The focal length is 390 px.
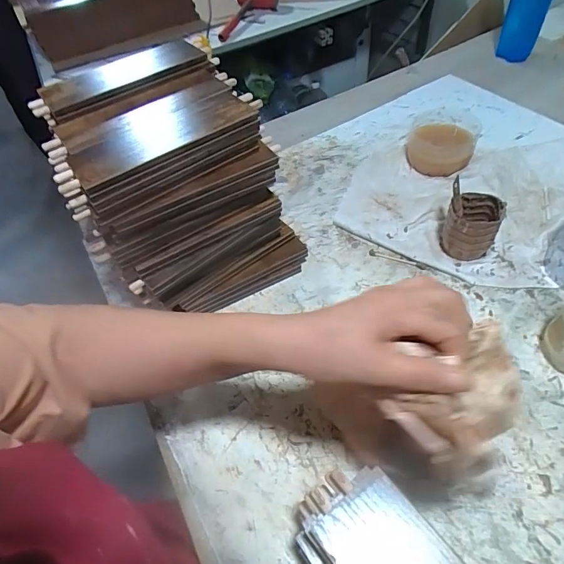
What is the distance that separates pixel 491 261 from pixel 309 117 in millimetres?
492

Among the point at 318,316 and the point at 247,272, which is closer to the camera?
the point at 318,316

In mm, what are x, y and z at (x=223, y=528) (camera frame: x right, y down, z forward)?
(-56, 235, 371)

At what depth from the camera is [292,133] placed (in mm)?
815

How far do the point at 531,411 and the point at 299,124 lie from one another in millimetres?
661

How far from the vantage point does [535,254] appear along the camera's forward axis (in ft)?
1.75

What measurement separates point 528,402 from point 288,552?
0.965ft

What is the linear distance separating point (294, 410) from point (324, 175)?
43.8cm

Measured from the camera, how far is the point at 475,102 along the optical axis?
30.68 inches

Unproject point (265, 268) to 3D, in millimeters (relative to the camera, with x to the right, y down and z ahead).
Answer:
(-23, -18, 535)

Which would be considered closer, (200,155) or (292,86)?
(200,155)

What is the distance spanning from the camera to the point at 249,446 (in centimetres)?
41.7

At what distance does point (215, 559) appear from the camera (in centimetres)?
35.7

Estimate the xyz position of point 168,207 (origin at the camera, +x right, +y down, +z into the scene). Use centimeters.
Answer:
(-11.9, -7.8, 40.8)

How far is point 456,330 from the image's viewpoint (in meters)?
0.23

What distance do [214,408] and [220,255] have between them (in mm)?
181

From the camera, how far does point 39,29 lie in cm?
125.5

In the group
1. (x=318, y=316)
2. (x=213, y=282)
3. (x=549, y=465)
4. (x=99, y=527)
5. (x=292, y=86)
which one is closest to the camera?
(x=99, y=527)

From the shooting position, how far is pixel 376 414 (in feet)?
1.21

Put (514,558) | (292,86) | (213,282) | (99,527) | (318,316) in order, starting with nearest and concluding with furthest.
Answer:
(99,527), (318,316), (514,558), (213,282), (292,86)

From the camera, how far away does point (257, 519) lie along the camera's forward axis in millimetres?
373

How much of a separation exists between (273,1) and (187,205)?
131.1 cm

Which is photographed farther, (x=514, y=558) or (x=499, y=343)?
(x=514, y=558)
